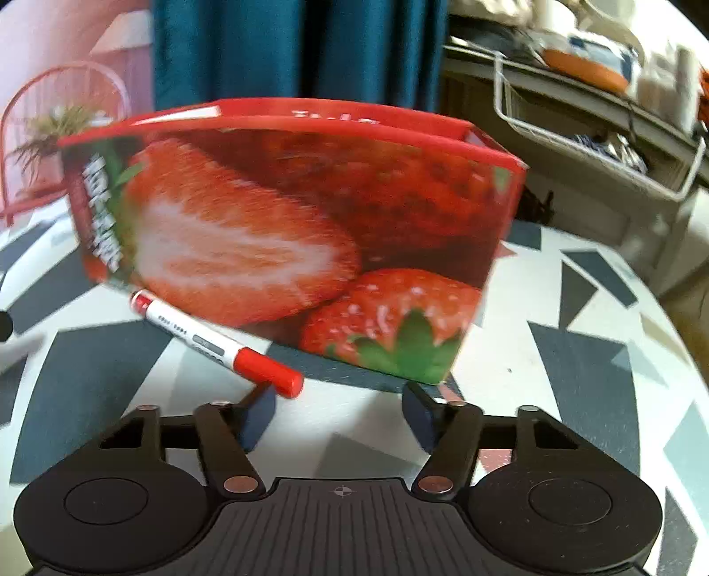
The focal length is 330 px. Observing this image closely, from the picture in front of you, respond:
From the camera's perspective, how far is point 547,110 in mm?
425

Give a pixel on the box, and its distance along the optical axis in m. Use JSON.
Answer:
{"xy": [288, 231], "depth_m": 0.149}

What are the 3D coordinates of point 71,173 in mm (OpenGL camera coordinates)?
(-199, 101, -169)

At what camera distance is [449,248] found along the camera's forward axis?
13.1 cm

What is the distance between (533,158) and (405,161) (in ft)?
3.159

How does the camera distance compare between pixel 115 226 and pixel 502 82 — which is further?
pixel 502 82

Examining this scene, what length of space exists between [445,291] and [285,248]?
0.077 m

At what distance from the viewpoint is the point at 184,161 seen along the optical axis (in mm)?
141

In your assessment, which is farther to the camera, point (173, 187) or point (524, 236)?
point (524, 236)

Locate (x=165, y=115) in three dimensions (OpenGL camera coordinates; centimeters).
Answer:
(-17.7, 19.7, -26.0)

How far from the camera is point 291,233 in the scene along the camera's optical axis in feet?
0.489

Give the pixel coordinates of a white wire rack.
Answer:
[598, 146]

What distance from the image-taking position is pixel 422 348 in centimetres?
16.7

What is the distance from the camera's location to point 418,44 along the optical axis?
0.363m

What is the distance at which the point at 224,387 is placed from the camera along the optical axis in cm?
17.1

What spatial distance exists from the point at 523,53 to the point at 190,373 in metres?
0.808

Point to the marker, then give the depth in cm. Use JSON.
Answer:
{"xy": [208, 341], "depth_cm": 17.8}

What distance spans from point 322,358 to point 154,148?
0.504ft

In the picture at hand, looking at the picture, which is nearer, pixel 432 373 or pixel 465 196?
pixel 465 196

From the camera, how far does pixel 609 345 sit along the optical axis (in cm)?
21.8
